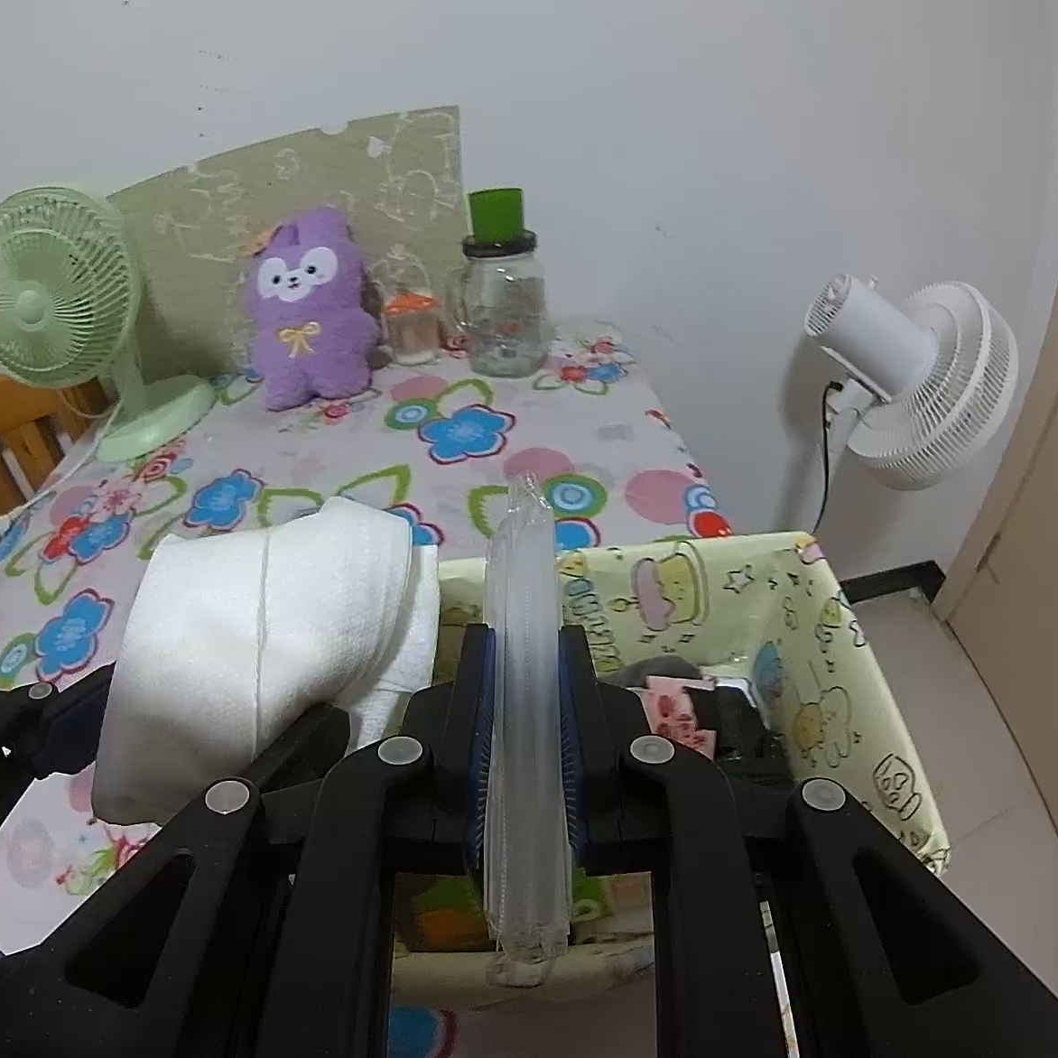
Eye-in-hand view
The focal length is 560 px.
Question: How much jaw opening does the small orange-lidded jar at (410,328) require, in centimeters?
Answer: Around 6.2 centimeters

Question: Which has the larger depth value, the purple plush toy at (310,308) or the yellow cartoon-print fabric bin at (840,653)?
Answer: The purple plush toy

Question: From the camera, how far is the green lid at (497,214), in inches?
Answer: Around 18.4 inches

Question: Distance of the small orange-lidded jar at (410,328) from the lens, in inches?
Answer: Around 22.8 inches

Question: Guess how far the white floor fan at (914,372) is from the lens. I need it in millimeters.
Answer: Around 532 millimeters

